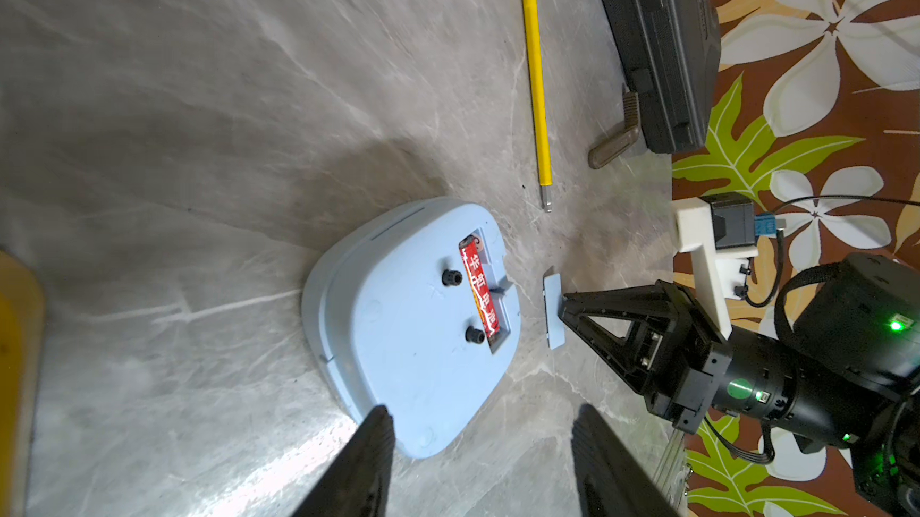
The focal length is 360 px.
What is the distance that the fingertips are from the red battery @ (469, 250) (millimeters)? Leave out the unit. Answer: 78
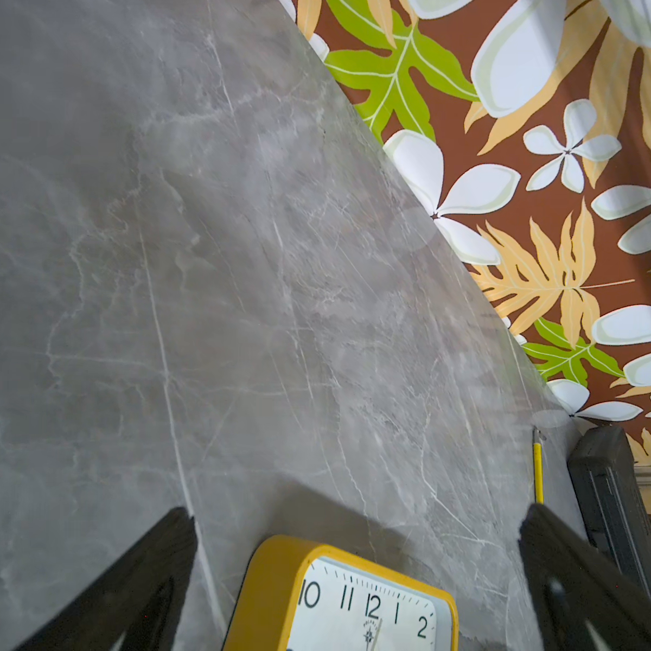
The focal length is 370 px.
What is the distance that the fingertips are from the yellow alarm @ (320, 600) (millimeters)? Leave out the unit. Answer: 130
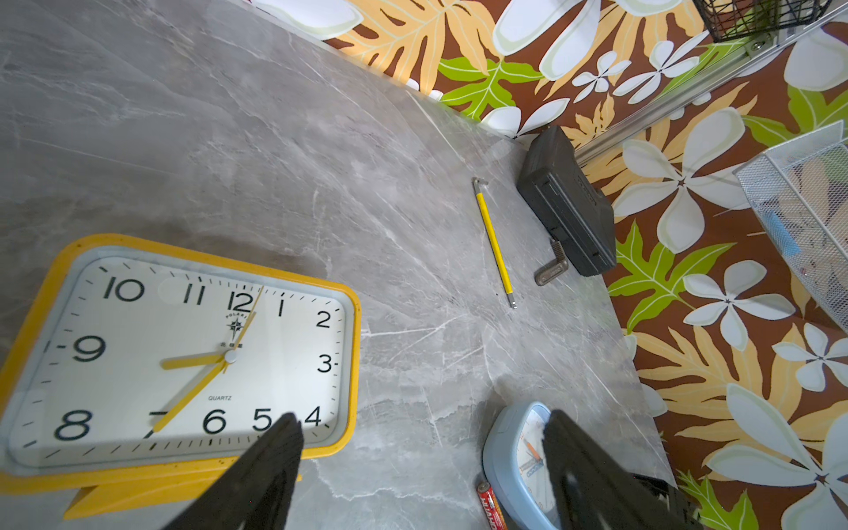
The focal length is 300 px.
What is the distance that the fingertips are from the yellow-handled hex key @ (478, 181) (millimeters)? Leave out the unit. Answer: 398
